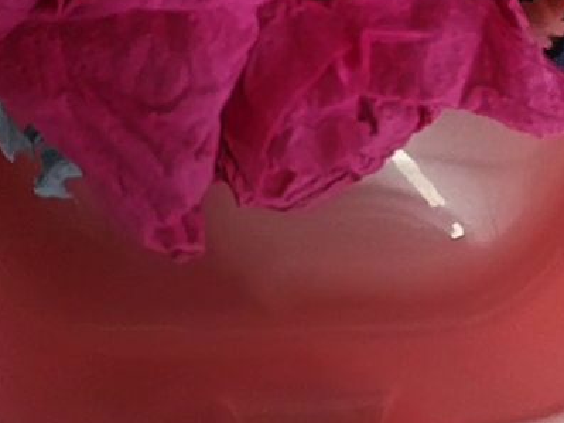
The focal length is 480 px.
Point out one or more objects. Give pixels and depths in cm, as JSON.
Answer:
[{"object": "pink dustpan", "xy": [301, 324], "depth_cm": 9.2}]

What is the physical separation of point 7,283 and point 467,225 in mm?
91

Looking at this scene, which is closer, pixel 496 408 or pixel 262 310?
pixel 496 408

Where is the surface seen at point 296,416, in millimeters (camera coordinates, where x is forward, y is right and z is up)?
(68, 2, -31)

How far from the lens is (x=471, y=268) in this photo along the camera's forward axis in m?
0.093

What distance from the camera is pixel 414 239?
92 millimetres

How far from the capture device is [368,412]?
0.069 m

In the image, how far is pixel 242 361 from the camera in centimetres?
8.3

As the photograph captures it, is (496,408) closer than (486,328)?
Yes

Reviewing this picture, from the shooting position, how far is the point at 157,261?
0.087m

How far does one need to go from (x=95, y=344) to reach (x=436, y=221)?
0.230 ft

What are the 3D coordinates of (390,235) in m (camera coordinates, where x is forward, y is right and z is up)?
(0.091, 0.021, -0.005)

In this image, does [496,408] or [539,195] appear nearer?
[496,408]

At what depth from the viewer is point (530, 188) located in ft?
0.294

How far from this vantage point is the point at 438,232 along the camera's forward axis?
0.302ft

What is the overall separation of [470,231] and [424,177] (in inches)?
0.60

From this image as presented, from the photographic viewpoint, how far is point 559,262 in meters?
0.089

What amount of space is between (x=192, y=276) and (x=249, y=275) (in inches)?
0.42
